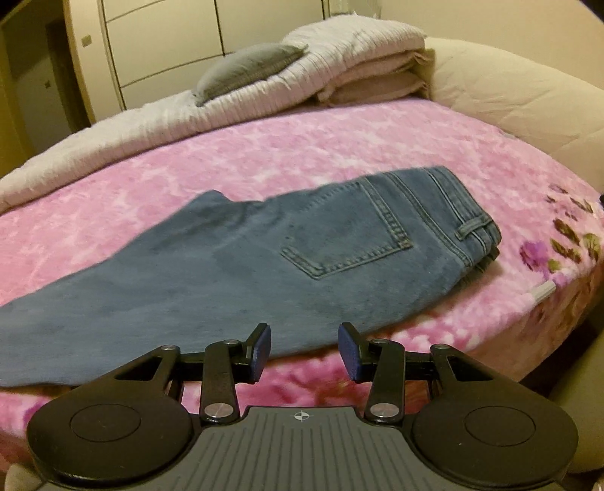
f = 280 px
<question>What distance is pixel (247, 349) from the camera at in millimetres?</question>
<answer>95 mm</answer>
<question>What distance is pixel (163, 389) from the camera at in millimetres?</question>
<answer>61 mm</answer>
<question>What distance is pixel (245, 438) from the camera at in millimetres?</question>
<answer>48 mm</answer>
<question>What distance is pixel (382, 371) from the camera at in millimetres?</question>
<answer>74 mm</answer>
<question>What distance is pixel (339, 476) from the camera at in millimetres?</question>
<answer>38 mm</answer>
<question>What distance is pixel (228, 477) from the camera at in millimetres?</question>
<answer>37 mm</answer>
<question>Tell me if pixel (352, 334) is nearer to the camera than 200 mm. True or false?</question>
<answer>True</answer>
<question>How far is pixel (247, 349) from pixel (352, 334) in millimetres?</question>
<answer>42 mm</answer>
